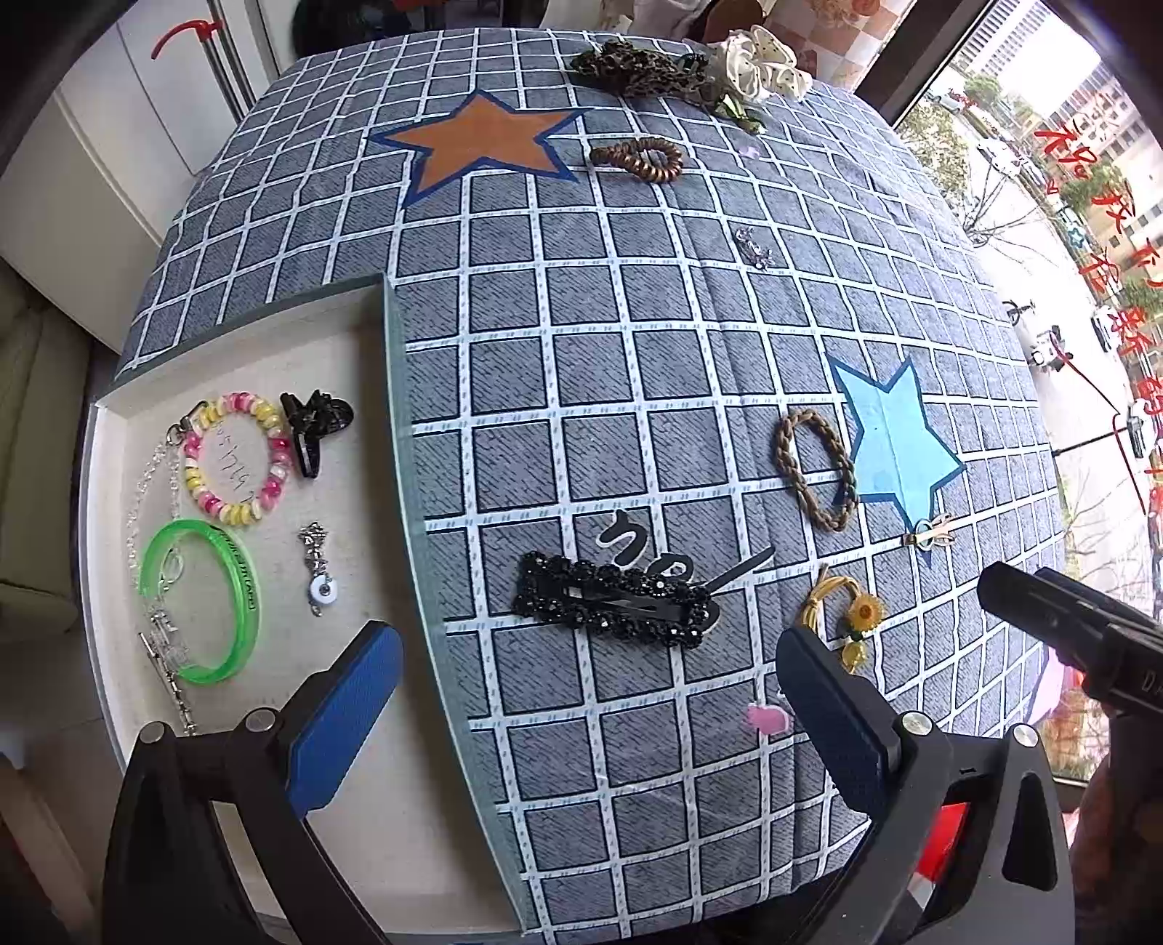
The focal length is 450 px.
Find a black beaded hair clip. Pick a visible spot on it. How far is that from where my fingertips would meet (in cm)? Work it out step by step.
Where the fingertips would meet: pixel (585, 613), depth ≈ 13.1 cm
Black beaded hair clip: pixel (632, 605), depth ≈ 18.3 cm
Ahead = object depth - fingertip depth = 18.3 - 13.1 = 5.2 cm
Right of the fingertips ≈ 1.9 cm
Down from the fingertips ≈ 1.0 cm
Total distance = √(ahead² + right² + down²) = √(5.2² + 1.9² + 1.0²) = 5.6 cm
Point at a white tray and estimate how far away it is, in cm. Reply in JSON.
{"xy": [401, 831], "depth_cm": 15.0}
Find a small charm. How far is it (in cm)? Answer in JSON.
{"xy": [320, 592], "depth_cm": 16.1}
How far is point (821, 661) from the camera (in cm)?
8.5
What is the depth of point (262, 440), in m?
0.173
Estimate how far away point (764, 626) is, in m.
0.192
